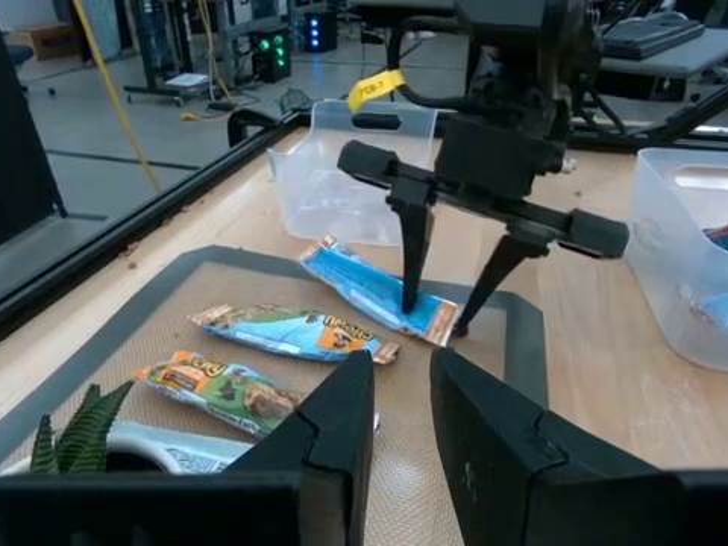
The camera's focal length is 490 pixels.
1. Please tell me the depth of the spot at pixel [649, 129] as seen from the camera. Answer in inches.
25.5 in
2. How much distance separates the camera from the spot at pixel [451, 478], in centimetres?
9.2 cm
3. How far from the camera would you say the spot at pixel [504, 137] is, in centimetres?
24.7 cm
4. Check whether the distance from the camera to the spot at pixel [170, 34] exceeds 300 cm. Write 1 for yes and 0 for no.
1
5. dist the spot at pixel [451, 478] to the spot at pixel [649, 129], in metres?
0.700 m
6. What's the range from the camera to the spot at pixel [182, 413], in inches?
10.7 in
